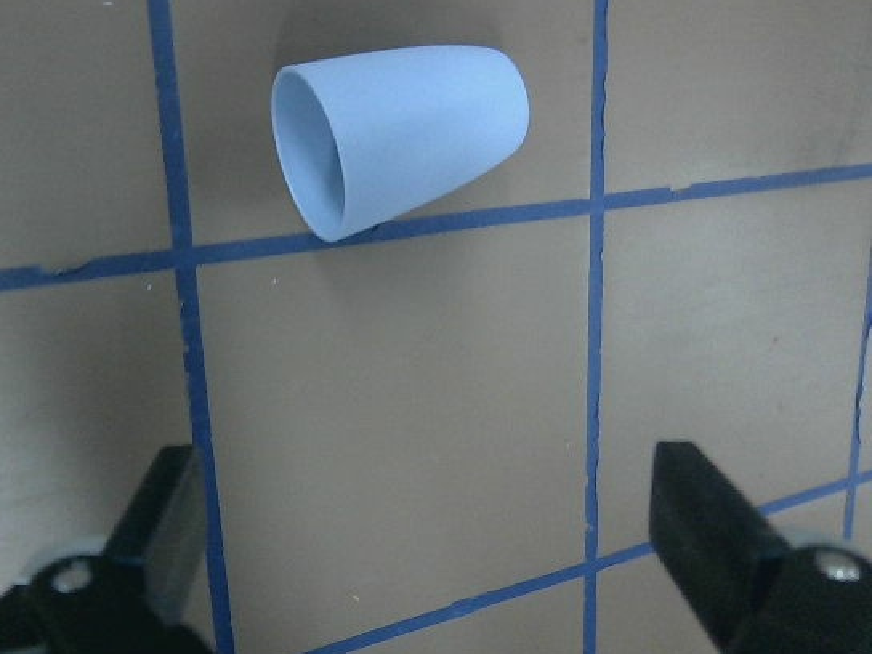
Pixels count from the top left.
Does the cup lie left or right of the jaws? Left.
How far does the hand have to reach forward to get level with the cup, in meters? 0.164 metres.
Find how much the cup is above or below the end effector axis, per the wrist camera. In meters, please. Up by 0.065 metres.
